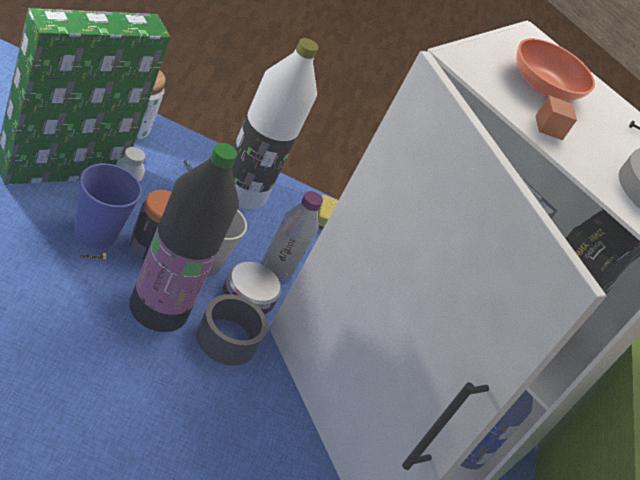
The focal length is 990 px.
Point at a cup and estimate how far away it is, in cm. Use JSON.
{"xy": [101, 217], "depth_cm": 141.1}
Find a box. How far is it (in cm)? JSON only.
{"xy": [78, 92], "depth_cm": 141.4}
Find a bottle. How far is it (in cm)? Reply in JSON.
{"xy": [293, 237], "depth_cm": 149.2}
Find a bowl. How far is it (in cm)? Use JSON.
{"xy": [553, 70], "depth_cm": 123.3}
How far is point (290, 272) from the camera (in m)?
1.549
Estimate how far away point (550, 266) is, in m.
0.997
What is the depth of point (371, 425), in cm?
127.4
